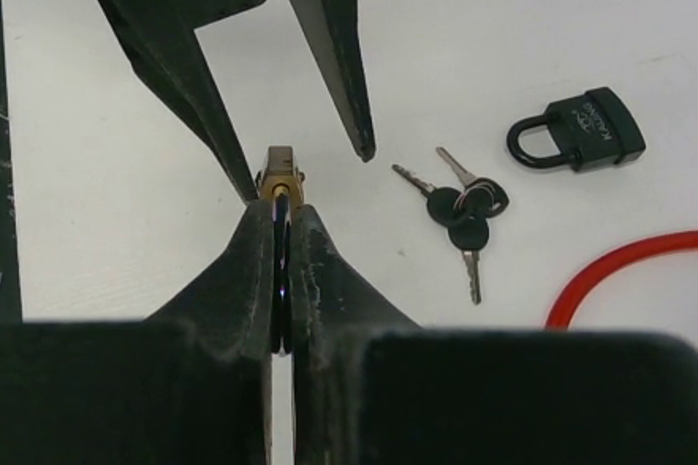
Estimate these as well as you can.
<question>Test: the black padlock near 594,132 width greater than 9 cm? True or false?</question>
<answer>False.</answer>
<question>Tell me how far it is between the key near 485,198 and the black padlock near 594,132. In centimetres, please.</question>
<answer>9.4</answer>
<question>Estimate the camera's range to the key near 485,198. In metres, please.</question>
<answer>0.415</answer>
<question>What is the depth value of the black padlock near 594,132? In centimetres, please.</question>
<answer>42.9</answer>
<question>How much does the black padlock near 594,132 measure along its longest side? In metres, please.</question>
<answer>0.089</answer>
